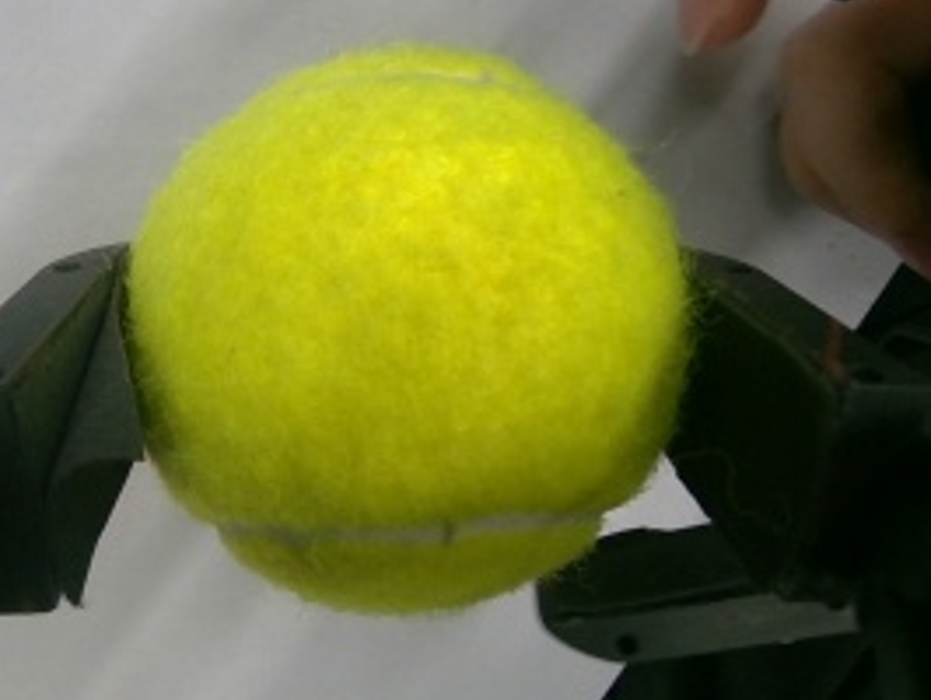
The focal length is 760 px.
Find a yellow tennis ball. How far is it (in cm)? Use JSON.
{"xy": [407, 306], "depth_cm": 7.4}
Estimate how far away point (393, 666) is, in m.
0.18
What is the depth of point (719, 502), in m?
0.09
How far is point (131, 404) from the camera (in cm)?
8.6
